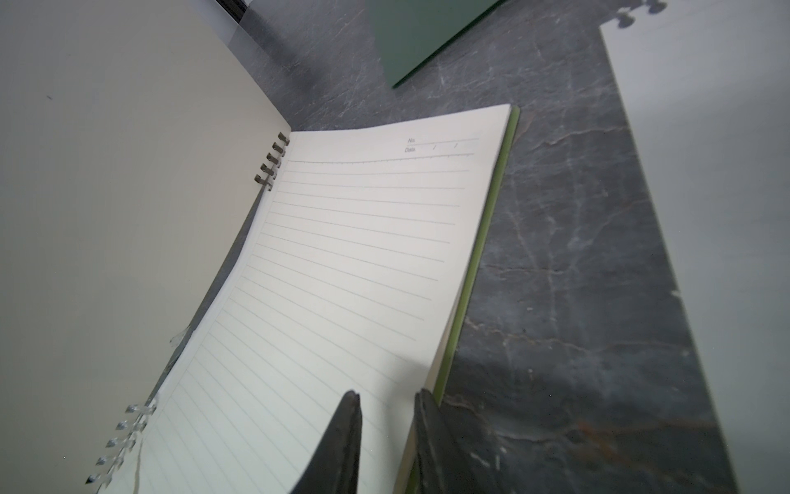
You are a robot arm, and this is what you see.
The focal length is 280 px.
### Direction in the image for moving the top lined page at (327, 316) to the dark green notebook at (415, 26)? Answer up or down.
up

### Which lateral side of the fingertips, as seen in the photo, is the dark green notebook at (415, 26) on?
right

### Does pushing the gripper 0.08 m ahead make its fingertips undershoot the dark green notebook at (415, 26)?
yes

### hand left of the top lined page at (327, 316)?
no

